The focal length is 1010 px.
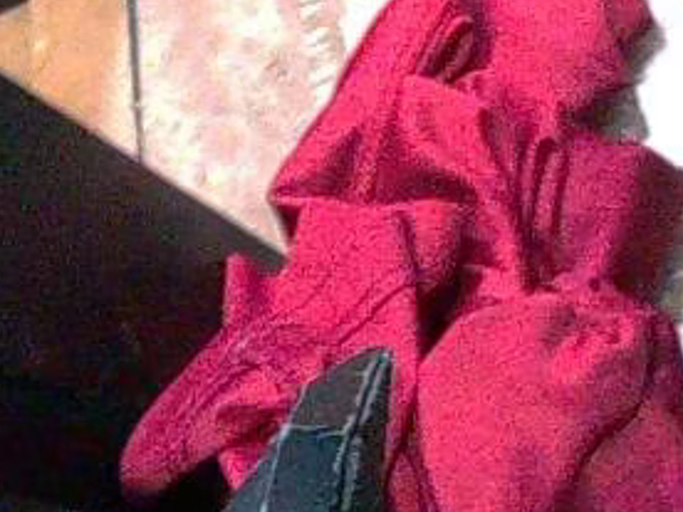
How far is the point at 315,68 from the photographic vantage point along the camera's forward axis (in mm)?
718

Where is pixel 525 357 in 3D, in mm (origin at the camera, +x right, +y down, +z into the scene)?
(46, 26, 251)

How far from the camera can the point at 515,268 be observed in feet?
0.950

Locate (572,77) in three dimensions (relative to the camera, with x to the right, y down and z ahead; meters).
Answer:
(0.081, -0.062, 0.348)

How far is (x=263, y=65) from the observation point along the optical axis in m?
0.745

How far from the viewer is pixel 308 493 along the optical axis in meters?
0.084

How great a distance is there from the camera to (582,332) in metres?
0.255

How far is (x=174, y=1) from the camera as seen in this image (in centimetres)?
81.5

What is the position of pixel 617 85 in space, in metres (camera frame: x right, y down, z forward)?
(0.100, -0.061, 0.358)

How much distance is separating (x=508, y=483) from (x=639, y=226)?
10.8 cm

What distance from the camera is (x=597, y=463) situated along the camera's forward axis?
237 mm

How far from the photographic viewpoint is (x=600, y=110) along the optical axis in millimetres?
366

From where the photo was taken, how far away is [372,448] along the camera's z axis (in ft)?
0.313
